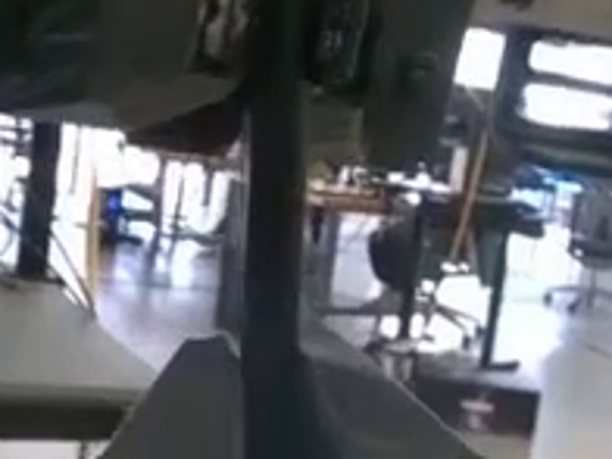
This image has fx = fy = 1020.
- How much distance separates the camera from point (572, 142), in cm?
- 19.6 centimeters
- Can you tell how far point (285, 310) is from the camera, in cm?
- 10.1 centimeters
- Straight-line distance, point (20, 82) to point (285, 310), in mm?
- 69 millimeters
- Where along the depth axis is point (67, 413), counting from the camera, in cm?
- 92.0 centimeters
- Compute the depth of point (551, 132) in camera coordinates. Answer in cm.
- 19.5 centimeters
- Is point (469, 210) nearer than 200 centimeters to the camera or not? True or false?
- false
